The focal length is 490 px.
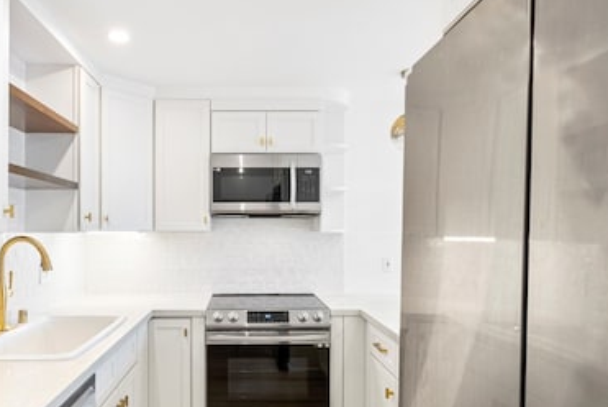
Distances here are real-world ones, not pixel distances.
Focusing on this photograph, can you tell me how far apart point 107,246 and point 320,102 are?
6.18 ft

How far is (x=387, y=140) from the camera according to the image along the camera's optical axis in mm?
3742

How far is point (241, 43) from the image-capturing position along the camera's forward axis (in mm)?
2596

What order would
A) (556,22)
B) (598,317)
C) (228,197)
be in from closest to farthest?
(598,317) → (556,22) → (228,197)

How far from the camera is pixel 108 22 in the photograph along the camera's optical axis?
224cm

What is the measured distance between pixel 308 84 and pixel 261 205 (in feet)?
2.89

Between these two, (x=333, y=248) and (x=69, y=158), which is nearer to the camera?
(x=69, y=158)

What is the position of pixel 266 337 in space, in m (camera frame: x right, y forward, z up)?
(-0.24, 2.90, -0.81)

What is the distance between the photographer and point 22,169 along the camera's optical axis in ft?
6.27

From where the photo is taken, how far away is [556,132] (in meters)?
0.60

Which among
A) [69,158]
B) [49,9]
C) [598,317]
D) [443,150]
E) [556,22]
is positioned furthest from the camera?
[69,158]

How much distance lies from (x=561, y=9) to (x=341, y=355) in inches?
105

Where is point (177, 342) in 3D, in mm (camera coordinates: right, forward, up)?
(-790, 2911, -864)

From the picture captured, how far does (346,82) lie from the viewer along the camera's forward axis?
11.2ft

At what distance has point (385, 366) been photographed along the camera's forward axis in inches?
102

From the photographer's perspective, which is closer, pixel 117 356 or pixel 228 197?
pixel 117 356

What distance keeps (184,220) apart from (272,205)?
619 millimetres

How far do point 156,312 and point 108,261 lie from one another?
2.83 feet

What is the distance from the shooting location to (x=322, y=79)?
3.31 metres

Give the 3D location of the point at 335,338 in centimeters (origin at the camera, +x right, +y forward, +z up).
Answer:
(18, 301, -84)

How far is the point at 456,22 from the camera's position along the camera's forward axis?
98 centimetres

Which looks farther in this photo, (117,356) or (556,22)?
(117,356)

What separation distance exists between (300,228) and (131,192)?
49.6 inches
